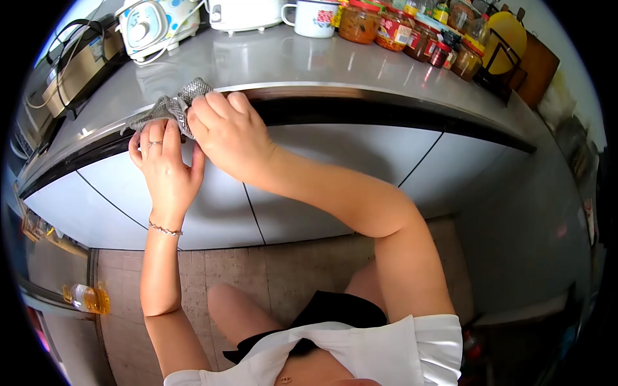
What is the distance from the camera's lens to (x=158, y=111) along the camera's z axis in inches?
6.63

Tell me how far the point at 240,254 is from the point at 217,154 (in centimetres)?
77.6

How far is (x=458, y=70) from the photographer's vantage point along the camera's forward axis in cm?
40.3

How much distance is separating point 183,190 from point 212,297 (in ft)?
1.536

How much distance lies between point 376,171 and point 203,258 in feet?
2.795

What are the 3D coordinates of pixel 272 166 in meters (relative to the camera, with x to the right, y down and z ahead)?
(-0.040, -0.033, 0.207)

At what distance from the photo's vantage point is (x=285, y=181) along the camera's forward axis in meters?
0.216

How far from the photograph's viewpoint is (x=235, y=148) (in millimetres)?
186

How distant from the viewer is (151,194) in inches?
7.26

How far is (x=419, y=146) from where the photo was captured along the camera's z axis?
0.400 m

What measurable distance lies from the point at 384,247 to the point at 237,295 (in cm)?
48.9

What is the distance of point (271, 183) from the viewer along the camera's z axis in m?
0.217

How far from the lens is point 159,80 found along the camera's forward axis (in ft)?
1.016

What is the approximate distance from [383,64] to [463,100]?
0.425 metres

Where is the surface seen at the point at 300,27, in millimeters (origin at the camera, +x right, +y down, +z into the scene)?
(-22, -367, 312)

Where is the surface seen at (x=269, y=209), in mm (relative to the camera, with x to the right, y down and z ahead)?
(-155, 47, 739)

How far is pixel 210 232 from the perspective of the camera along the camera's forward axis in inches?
26.31

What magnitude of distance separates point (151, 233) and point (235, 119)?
0.585 ft
